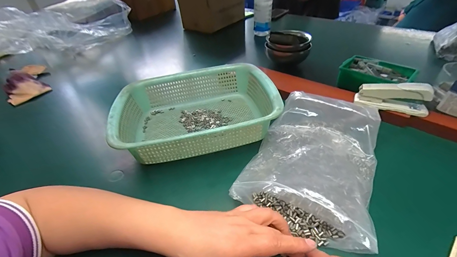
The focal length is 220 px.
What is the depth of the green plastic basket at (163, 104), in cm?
44.0
